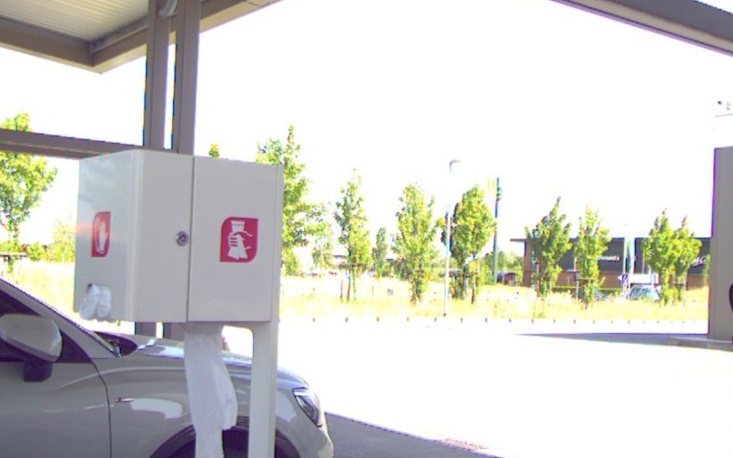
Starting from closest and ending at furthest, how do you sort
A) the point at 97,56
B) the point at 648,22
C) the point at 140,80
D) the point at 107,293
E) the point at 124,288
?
the point at 124,288 < the point at 107,293 < the point at 648,22 < the point at 140,80 < the point at 97,56

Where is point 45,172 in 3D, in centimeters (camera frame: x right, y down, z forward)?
(-893, -152, 2374)

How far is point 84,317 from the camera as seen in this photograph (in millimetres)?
1920

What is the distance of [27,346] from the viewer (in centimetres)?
276

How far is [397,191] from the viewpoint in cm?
3432

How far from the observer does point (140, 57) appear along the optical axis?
988 cm

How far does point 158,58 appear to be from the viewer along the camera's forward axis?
9932mm

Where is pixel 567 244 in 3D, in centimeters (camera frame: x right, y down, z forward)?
(945, 74, 4414)

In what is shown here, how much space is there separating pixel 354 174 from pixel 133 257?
115 feet

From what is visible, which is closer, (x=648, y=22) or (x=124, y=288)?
(x=124, y=288)

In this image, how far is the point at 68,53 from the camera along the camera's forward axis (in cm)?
1431

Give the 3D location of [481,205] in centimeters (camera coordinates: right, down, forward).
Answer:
(478, -92, 3940)

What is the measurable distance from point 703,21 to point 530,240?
45.6m

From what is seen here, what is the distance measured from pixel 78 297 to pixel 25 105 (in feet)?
75.9

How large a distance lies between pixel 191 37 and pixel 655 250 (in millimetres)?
51144

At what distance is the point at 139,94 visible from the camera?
9.88 meters

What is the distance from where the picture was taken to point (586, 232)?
146ft

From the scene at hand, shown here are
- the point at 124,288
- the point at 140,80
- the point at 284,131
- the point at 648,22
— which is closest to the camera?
the point at 124,288

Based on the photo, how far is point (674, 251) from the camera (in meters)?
56.2

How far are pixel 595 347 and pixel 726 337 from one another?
11.4 metres

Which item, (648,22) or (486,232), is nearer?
(648,22)

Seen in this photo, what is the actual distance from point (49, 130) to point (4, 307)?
5939 millimetres

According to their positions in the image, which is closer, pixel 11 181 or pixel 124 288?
pixel 124 288
